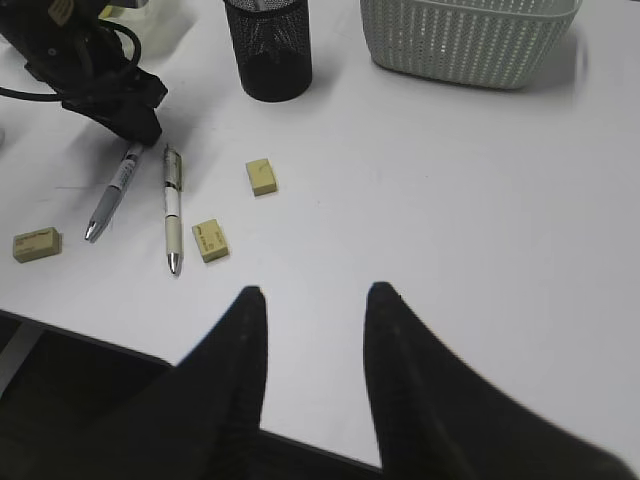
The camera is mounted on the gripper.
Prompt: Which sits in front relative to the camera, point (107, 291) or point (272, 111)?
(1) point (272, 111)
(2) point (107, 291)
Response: 2

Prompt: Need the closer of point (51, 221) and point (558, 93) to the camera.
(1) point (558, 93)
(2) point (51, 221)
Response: 2

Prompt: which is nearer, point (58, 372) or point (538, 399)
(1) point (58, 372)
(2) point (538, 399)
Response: 2

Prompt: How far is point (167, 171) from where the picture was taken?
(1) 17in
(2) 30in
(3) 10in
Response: 1

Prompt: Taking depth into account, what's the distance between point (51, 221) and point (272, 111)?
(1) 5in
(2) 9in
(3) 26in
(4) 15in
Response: 2

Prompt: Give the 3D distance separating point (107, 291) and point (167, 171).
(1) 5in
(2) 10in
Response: 1

